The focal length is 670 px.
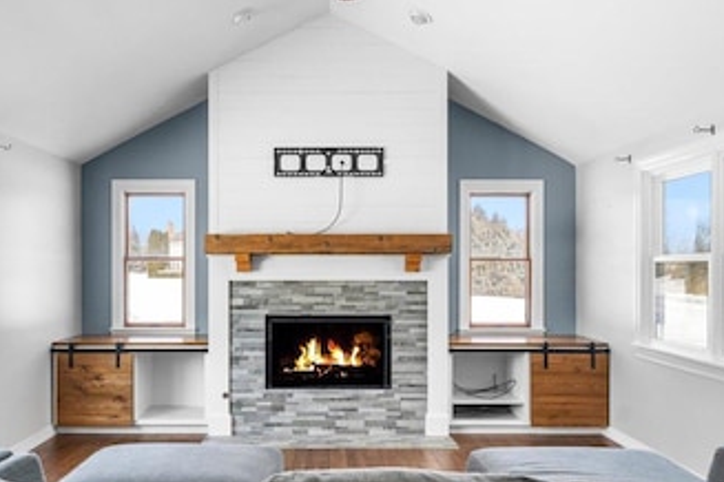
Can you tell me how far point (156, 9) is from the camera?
389 cm

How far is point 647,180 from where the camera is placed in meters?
4.83

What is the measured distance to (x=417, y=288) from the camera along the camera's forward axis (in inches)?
203

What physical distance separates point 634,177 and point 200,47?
3202mm

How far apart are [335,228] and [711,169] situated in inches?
99.6

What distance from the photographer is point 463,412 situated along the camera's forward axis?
5568 millimetres

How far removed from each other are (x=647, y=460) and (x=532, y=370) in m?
2.46

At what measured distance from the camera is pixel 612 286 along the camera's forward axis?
5.23m

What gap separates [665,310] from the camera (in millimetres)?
4672

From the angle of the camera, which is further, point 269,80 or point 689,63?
point 269,80

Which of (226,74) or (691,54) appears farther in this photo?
(226,74)

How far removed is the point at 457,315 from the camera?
5.90 m

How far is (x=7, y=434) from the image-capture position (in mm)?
4383

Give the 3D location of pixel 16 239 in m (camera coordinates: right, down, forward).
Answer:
(-2.42, -0.01, 4.57)

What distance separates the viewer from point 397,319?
203 inches

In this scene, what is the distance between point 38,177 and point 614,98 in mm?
4087

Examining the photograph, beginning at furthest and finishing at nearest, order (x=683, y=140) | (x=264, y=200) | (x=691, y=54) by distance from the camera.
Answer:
1. (x=264, y=200)
2. (x=683, y=140)
3. (x=691, y=54)

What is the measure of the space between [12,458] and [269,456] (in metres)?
1.21

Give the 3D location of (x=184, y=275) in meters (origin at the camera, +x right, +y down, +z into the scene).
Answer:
(-1.55, 0.30, 5.77)

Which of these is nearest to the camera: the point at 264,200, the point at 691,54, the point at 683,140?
the point at 691,54

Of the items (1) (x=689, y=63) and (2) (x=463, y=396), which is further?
(2) (x=463, y=396)

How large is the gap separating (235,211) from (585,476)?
10.9ft

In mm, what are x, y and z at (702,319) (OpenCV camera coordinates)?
(2080, 485, 4199)
